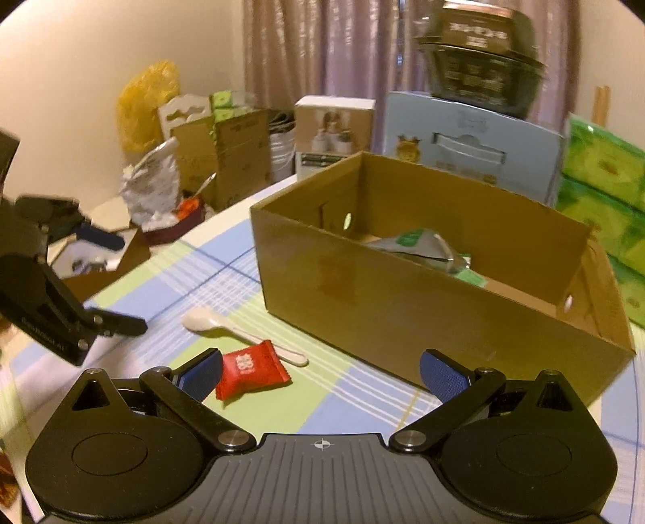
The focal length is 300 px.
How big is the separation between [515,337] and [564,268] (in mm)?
227

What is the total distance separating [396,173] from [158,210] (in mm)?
966

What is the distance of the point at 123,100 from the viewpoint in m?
1.056

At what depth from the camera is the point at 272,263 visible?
0.277 meters

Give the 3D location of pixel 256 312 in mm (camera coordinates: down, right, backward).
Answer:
(39, -73, -336)

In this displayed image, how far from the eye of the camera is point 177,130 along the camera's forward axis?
40.89 inches

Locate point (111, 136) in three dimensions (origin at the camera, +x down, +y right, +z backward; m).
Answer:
(-0.741, -1.096, -1.165)

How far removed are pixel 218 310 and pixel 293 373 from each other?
0.404ft

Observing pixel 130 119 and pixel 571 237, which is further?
pixel 130 119

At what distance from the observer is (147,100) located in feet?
3.553

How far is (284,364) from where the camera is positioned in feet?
0.925

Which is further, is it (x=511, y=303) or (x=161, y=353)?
(x=161, y=353)

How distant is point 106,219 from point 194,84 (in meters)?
0.964

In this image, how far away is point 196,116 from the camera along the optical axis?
127.5 centimetres

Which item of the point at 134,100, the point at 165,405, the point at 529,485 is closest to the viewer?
the point at 529,485

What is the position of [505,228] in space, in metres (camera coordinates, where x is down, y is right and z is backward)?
(-0.062, 0.231, -0.325)

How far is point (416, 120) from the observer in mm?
402

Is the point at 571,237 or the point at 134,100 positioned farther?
the point at 134,100

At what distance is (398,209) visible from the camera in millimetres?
403

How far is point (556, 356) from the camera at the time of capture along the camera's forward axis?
6.09 inches

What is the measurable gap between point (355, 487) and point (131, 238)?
94.4 centimetres

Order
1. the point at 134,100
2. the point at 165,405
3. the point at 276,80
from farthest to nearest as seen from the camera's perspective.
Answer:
the point at 276,80, the point at 134,100, the point at 165,405

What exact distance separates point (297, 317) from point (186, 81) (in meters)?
1.779
